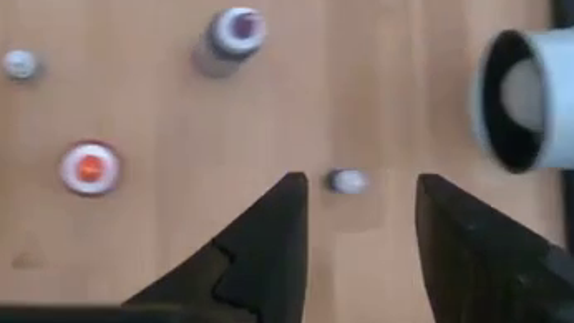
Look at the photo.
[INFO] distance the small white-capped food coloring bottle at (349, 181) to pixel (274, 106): 8.4cm
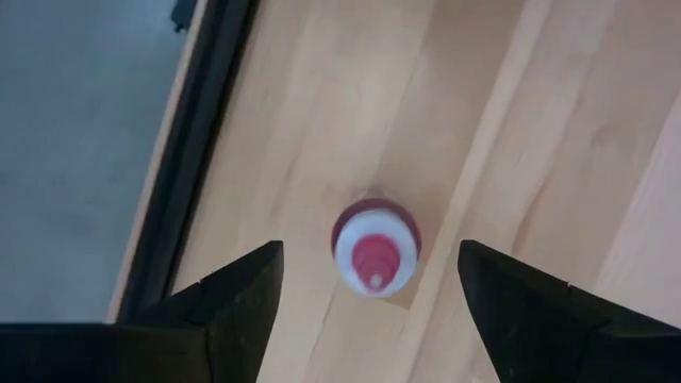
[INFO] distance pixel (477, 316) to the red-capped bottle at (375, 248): 3.5cm
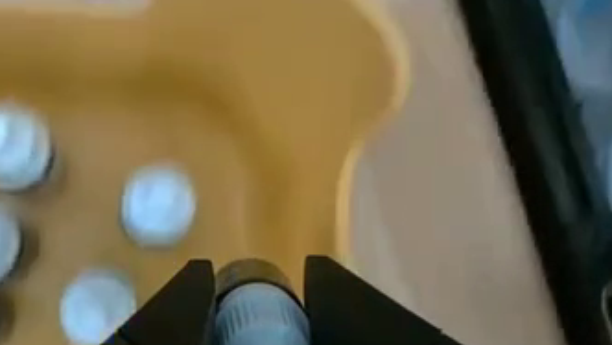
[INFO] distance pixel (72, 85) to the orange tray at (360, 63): 8.3cm
